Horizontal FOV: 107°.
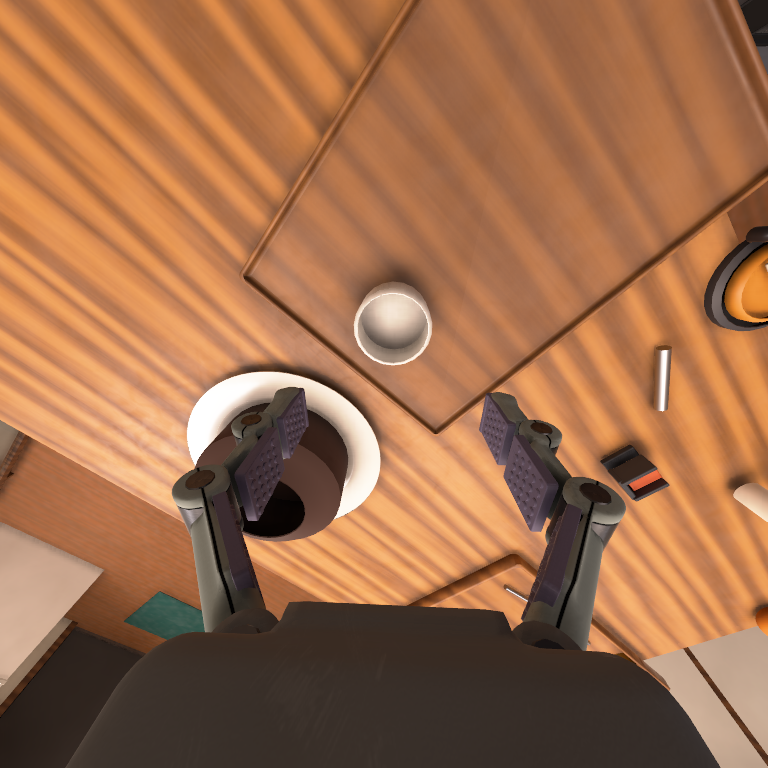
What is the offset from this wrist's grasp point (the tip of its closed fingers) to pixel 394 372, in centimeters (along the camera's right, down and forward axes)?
(1.1, -3.3, 27.6)

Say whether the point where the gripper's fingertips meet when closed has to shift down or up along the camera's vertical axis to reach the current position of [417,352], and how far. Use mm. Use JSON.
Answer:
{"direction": "up", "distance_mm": 55}

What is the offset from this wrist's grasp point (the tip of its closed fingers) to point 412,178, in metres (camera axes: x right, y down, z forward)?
(0.026, -0.238, 0.169)

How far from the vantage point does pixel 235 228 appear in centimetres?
34.4

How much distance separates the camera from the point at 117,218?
13.50 inches

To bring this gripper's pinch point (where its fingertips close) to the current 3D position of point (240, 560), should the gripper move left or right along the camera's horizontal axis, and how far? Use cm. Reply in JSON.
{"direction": "left", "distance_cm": 3.8}

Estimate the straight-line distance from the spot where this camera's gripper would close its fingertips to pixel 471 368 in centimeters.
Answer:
29.5

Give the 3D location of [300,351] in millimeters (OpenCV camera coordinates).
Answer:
(-121, -47, 411)

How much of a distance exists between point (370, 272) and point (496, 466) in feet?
1.245

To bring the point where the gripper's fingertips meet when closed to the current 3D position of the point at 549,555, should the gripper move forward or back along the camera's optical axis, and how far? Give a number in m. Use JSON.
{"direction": "back", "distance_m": 0.069}

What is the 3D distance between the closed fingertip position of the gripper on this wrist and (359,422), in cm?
30.8

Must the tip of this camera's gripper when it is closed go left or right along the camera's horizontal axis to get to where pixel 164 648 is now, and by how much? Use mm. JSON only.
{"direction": "left", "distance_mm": 36}

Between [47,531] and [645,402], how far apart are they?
2.950 metres

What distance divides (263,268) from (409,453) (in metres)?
0.353

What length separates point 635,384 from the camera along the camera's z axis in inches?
16.49

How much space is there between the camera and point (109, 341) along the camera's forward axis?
1.353ft

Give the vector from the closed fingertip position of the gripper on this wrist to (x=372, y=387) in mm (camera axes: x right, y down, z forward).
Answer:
(-22, -11, 294)

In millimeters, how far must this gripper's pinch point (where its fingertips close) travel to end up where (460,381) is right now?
298

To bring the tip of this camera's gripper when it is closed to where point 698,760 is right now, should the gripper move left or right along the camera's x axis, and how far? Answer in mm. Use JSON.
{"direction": "right", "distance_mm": 30}

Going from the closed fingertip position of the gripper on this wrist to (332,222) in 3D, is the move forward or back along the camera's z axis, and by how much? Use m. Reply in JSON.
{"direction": "forward", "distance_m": 0.192}
